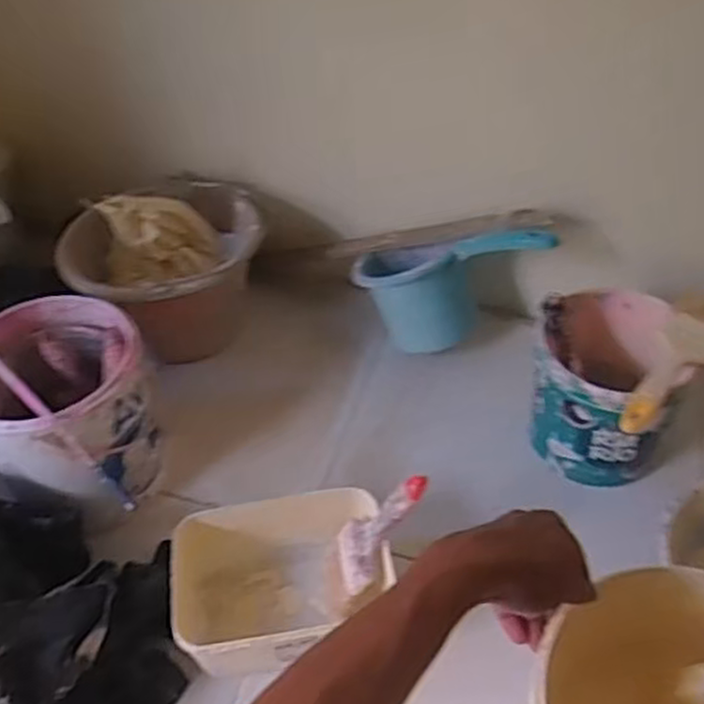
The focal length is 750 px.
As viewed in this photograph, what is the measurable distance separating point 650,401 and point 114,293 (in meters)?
0.58

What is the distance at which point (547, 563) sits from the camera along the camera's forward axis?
0.47 metres

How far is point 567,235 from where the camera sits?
3.311ft

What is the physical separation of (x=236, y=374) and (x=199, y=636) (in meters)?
0.33

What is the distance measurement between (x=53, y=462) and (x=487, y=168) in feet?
2.40

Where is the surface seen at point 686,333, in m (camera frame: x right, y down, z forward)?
(0.322, -0.018, 0.719)

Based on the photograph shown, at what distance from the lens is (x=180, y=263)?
954 millimetres

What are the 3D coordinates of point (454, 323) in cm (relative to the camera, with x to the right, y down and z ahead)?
(12.4, -3.5, 90.5)

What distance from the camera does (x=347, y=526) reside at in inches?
28.65

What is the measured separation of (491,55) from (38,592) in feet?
2.94

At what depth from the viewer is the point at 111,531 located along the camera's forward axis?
78.5 centimetres

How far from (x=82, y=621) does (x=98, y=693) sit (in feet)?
0.27

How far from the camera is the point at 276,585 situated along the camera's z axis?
29.40 inches

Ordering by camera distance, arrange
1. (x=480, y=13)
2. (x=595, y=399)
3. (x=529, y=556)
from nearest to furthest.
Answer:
(x=529, y=556) → (x=595, y=399) → (x=480, y=13)

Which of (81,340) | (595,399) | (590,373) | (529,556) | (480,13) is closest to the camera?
(529,556)

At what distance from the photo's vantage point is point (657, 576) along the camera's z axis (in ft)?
1.83

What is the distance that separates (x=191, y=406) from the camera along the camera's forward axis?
0.90 metres

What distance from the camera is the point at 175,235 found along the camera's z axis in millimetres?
929

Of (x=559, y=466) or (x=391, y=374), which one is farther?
(x=391, y=374)

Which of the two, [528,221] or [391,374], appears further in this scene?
[391,374]

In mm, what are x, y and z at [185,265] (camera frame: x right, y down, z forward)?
(-213, -111, 957)

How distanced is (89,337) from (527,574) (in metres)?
0.54

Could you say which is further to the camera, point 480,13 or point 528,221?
point 480,13
